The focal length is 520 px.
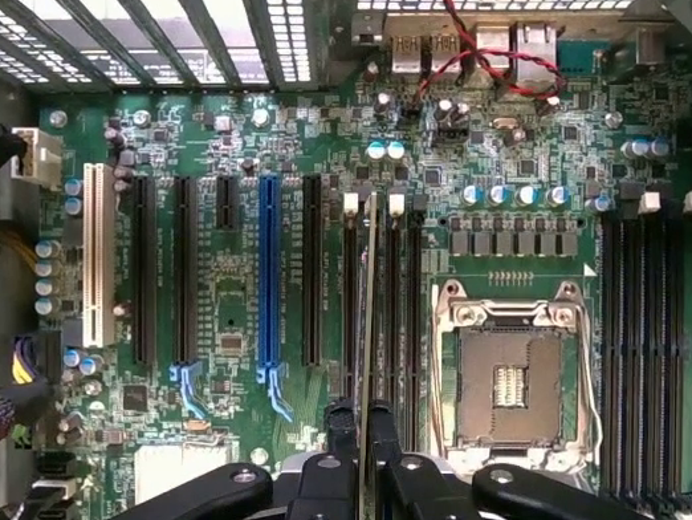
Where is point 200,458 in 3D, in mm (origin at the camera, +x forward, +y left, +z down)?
(240, 69, 94)

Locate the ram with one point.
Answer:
(370, 311)

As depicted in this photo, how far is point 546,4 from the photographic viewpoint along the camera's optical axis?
216 mm

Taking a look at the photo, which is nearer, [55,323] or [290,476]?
[290,476]

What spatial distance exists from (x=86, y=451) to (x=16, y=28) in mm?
190

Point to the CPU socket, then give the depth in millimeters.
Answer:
[507, 381], 253 millimeters

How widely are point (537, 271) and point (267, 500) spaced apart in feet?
0.64

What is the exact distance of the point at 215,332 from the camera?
0.25m

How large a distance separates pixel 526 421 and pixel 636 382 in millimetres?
55

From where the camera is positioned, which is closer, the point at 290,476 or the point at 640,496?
the point at 290,476

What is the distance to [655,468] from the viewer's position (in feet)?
0.83

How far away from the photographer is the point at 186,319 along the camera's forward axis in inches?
9.47

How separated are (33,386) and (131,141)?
0.404ft

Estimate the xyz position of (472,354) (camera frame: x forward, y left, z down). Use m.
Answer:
(0.252, -0.060, 0.045)

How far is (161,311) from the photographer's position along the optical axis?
0.25 m

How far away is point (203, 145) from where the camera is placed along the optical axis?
25.2cm

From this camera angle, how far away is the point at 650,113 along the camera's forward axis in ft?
0.85

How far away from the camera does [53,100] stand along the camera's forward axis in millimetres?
250
